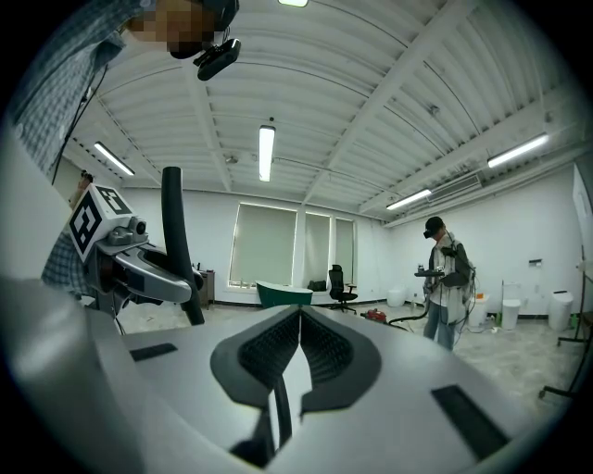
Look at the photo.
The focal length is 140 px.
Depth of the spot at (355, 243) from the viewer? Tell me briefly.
It's 4.20 meters away.
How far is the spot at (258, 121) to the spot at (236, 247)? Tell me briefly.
I get 2.77 meters.
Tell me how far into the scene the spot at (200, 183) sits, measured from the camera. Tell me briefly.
Maybe 3.02 meters.
